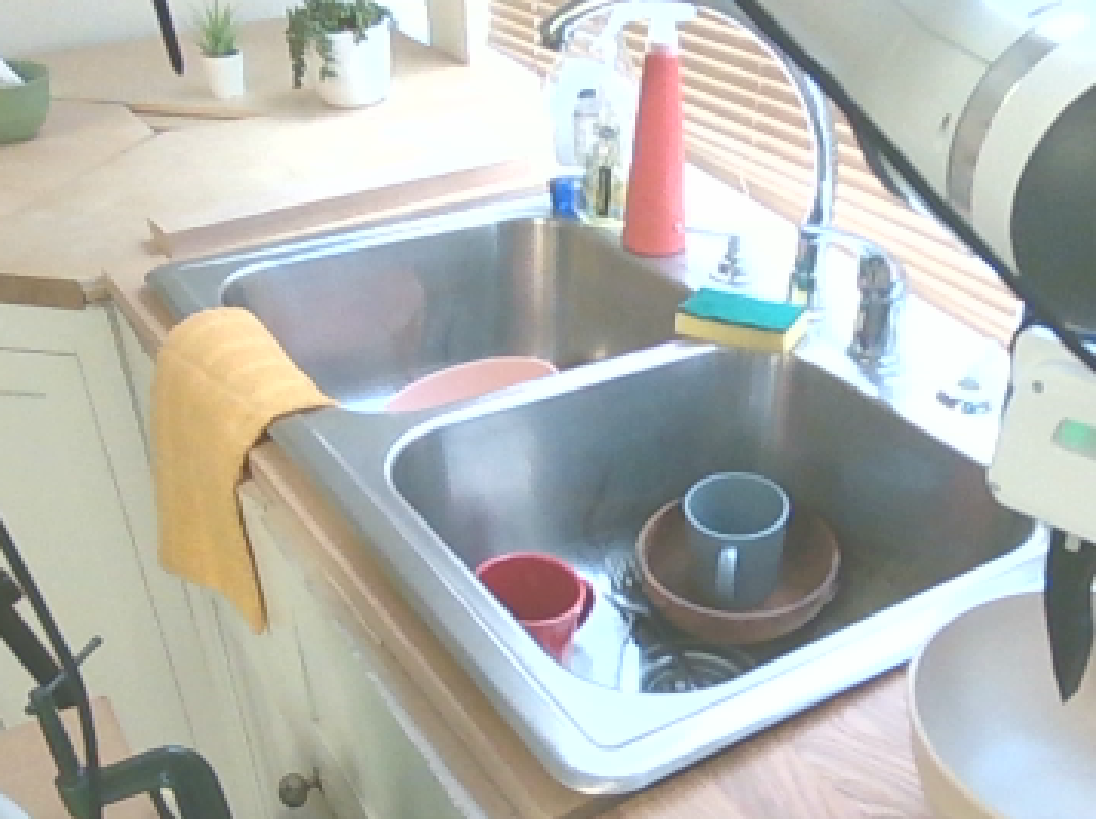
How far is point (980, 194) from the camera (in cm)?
38.5
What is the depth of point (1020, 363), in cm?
53.3
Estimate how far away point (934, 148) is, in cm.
41.4
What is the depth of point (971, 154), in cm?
38.8
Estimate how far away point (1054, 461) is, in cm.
52.5
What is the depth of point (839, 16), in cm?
42.3
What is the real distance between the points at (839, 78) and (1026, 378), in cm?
15.3
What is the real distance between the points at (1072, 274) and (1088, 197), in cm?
2.4
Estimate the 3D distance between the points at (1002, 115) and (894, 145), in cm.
7.6
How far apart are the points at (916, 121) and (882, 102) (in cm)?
2.4
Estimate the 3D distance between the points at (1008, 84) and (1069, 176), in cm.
4.5
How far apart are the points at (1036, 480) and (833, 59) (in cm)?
20.5
